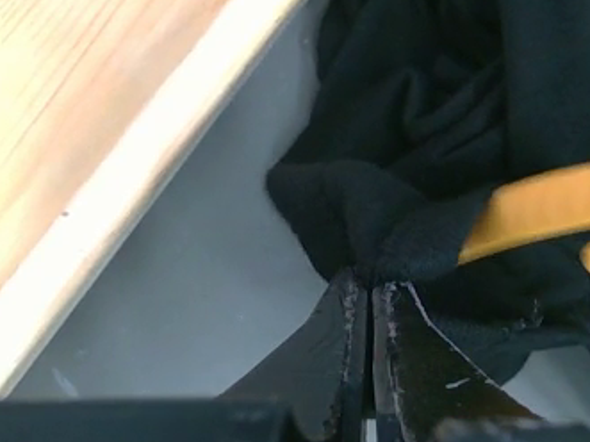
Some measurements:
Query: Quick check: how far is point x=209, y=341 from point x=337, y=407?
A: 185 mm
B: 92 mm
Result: A
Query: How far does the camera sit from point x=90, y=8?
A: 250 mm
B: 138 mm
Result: A
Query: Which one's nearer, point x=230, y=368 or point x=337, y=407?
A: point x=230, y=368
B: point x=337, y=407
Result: B
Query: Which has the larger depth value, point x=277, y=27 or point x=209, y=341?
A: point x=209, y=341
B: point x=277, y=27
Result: A
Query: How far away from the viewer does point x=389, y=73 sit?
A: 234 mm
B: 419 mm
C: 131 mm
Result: A
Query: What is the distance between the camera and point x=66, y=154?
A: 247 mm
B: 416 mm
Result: A
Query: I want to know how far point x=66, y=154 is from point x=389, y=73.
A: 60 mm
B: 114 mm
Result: B
